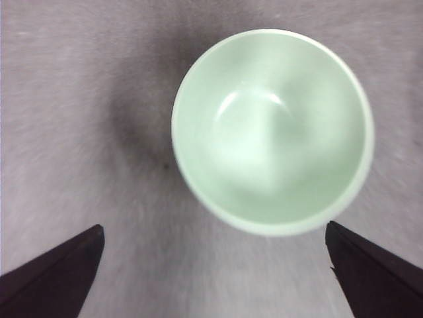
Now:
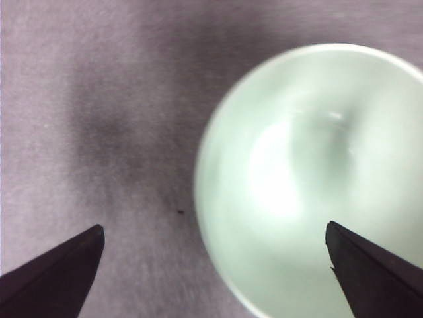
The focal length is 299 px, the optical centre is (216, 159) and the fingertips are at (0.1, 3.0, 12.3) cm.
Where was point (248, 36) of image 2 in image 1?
[211, 34]
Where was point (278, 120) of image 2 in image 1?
[235, 93]
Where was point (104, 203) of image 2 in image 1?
[108, 162]
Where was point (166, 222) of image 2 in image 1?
[155, 175]
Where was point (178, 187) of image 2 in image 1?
[163, 148]
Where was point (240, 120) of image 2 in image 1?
[204, 89]
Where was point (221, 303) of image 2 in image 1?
[199, 233]
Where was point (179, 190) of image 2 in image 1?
[164, 150]
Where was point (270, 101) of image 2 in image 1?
[228, 76]
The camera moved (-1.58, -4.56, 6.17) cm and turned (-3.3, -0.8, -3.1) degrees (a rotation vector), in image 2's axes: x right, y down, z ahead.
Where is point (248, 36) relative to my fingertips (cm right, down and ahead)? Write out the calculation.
Same point in image 1: (211, 34)
Lens distortion: small
Without the rotation = (211, 34) rotated by (3.3, 0.8, 3.1) degrees = (223, 13)
Shift in x = 223 - 248 = -25 px
Pixels from centre = 223 - 216 = 7 px
Depth = (focal length * move right - pixels from centre * move ahead) / shift = (299 * (-1.58) - 7 * 6.17) / (-25) = (-472.42 - 43.19) / (-25) = -515.61 / (-25) = 20.6 cm
Right of the camera = (x - centre x) * depth / focal length = (248 - 216) * 20.6 / 299 = 2.2 cm
Down from the camera = (y - centre y) * depth / focal length = (36 - 159) * 20.6 / 299 = -8.5 cm
Offset = (right, down, depth) - fingertips = (2.2, -8.5, 20.6) - (0.1, 3.0, 12.3) = (2.1, -11.5, 8.3) cm
Between the fingers? no
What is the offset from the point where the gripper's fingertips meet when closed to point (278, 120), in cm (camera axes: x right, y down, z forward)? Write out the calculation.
Same point in image 1: (235, 93)
Lens distortion: small
Without the rotation = (235, 93) rotated by (3.3, 0.8, 3.1) degrees = (244, 76)
Shift in y = 76 - 120 = -44 px
Pixels from centre = 76 - 159 = -83 px
Depth = (focal length * move down - pixels from centre * move ahead) / shift = (299 * (-4.56) - (-83) * 6.17) / (-44) = (-1363.44 - (-512.11)) / (-44) = -851.33 / (-44) = 19.3 cm
Right of the camera = (x - centre x) * depth / focal length = (278 - 216) * 19.3 / 299 = 4.0 cm
Down from the camera = (y - centre y) * depth / focal length = (120 - 159) * 19.3 / 299 = -2.5 cm
Offset = (right, down, depth) - fingertips = (4.0, -2.5, 19.3) - (0.1, 3.0, 12.3) = (3.9, -5.5, 7.0) cm
Between the fingers? no
